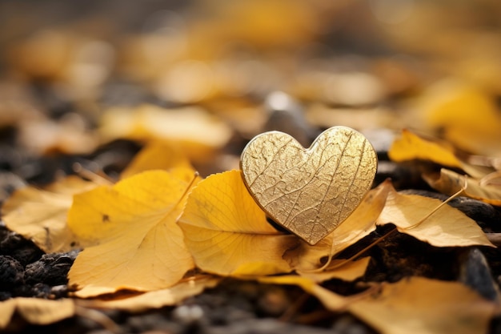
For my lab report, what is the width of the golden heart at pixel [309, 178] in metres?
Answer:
0.028 metres
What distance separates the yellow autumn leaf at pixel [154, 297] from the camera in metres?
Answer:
0.161 metres
